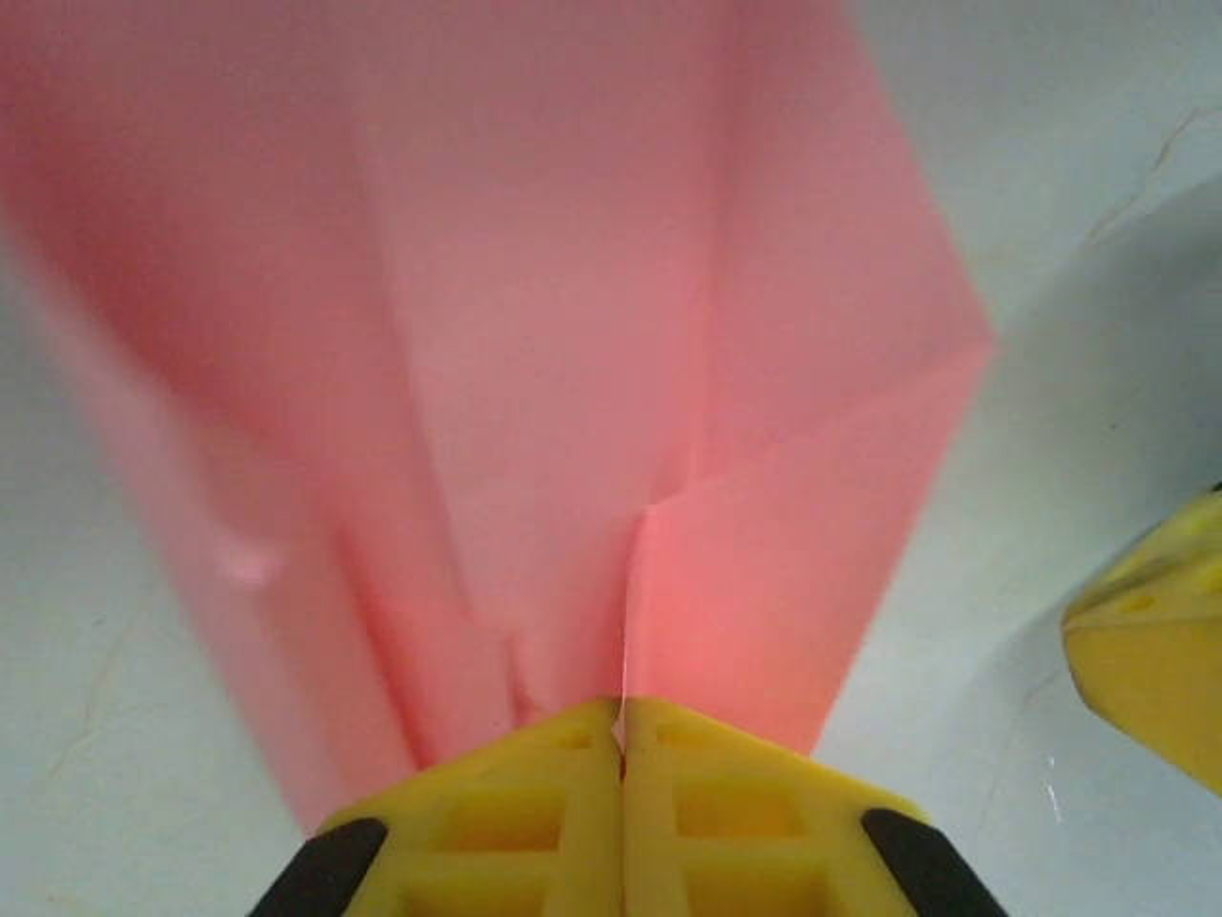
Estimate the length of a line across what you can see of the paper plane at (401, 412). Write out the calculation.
True span ≈ 15.0 cm
Edge pixels: (88, 412), (961, 412)
Span in pixels = 961 - 88 = 873 px
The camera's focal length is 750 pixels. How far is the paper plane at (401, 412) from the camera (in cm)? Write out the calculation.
Depth = focal length · true span / span in pixels = 750 · 15.0 / 873 = 12.9 cm
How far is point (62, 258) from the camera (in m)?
0.117
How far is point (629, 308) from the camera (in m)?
0.130
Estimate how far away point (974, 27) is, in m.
0.142
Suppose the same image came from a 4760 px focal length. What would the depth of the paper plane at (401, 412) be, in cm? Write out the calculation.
Depth = focal length · true span / span in pixels = 4760 · 15.0 / 873 = 81.8 cm
